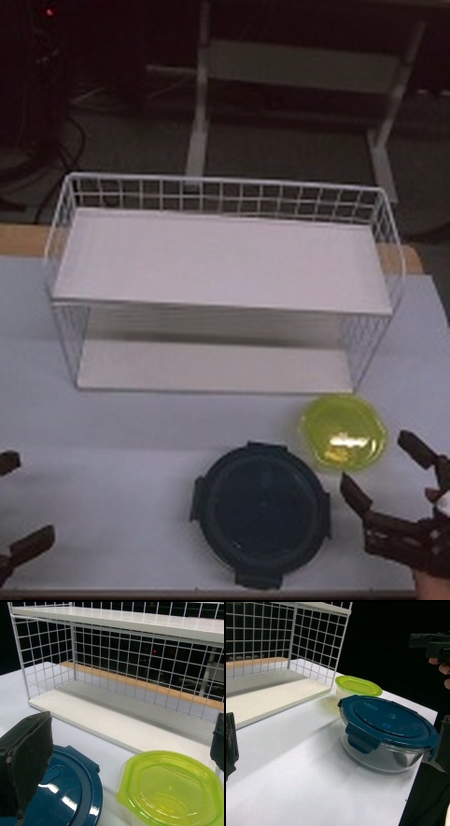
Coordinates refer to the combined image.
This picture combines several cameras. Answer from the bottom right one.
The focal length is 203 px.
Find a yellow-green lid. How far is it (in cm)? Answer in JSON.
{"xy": [358, 686], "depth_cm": 44.4}
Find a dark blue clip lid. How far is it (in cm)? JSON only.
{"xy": [385, 730], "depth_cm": 27.1}
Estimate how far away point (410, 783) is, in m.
0.29
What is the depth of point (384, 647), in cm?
115.0
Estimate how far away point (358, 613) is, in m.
1.20
